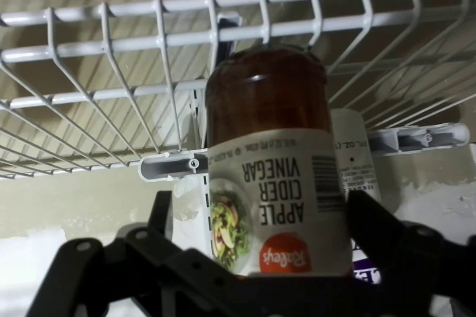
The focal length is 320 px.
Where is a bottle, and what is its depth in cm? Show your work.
Position in the image: (279, 225)
Endpoints: (209, 164), (335, 158)
Size in the image = √((335 - 209)² + (164 - 158)²) = 126 px
True size ≈ 6.4 cm
Depth = focal length × true size / size in the image = 320 × 6.4 / 126 = 16.3 cm
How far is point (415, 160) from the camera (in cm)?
48.0
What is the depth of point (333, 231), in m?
0.15
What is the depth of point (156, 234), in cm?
11.3
